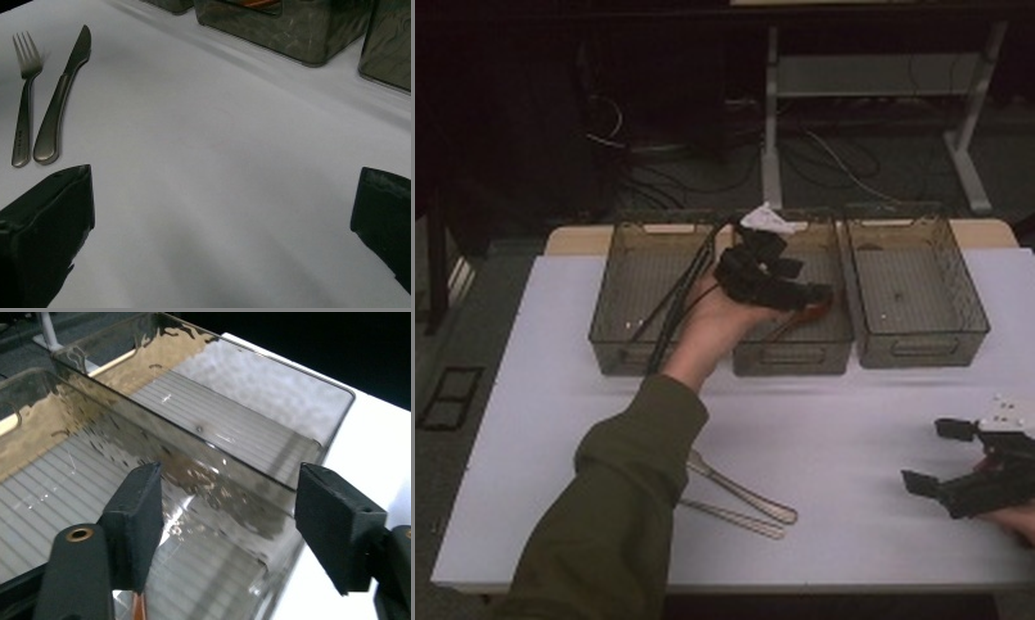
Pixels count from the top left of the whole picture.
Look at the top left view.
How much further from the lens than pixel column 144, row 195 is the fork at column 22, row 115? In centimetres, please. About 7 centimetres.
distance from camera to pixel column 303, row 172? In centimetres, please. About 16 centimetres.
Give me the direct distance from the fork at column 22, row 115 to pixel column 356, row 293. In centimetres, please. About 27 centimetres.
